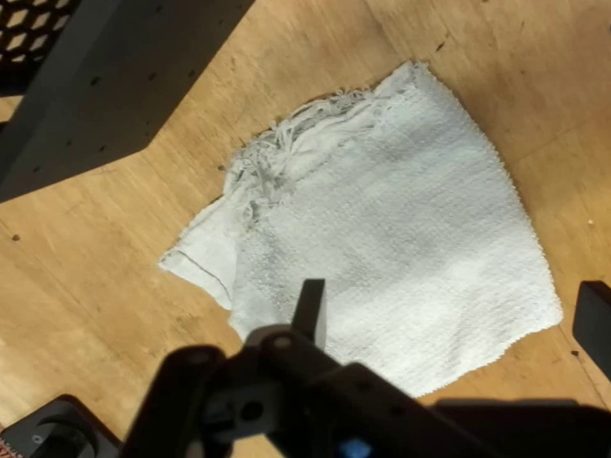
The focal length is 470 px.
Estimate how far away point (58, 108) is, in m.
0.18
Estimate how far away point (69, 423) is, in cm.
40.1
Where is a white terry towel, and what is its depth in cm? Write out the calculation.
Position in the image: (369, 204)
Opposite edges: (235, 329), (505, 170)
Apparent span = sqrt((505 - 235)**2 + (329 - 170)**2) = 313 px
True span ~ 21.4 cm
Distance from the camera = focal length * true span / apparent span = 470 * 21.4 / 313 = 32.1 cm
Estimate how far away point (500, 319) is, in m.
0.33
